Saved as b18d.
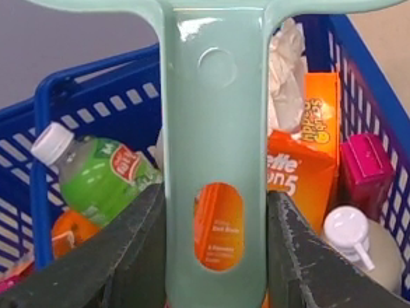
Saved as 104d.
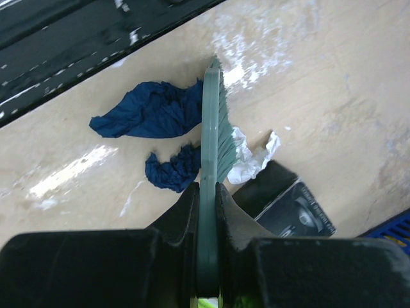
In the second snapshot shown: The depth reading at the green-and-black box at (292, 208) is 0.254 meters.
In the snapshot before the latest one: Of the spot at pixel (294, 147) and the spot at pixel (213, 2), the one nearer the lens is the spot at pixel (213, 2).
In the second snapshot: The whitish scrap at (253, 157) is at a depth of 0.283 meters.
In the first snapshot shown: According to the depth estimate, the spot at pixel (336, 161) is 0.435 meters from the camera.
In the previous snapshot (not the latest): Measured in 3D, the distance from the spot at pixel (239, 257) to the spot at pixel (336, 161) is 0.303 meters.
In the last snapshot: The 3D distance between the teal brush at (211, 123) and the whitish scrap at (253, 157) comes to 0.153 meters.
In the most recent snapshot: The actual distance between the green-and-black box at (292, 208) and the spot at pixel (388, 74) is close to 0.211 meters.
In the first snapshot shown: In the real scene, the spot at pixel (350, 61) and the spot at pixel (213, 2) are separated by 0.327 meters, point to point.
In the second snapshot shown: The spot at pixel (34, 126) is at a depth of 0.207 meters.
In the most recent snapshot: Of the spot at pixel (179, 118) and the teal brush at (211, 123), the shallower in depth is the teal brush at (211, 123).
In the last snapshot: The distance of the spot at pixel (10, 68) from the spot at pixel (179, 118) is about 0.134 meters.
